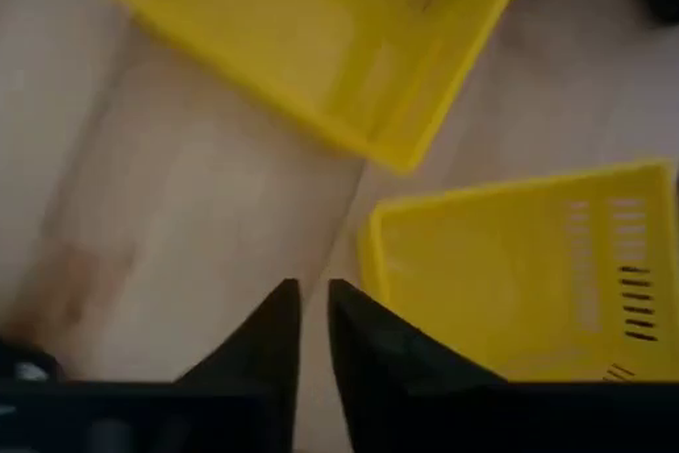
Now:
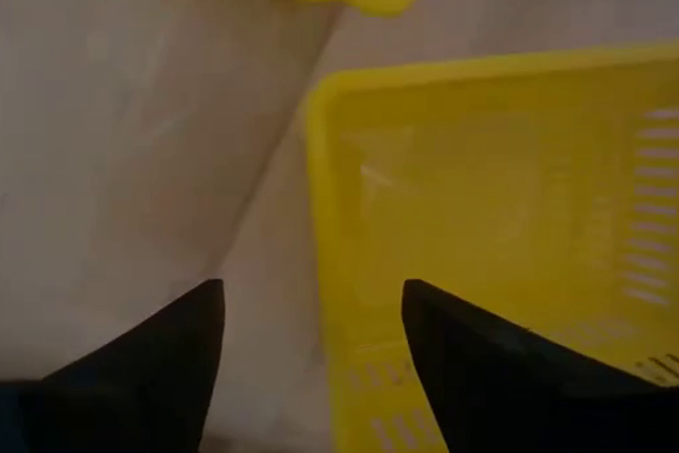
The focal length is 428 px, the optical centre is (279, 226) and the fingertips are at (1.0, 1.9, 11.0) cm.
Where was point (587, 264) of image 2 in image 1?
[554, 312]
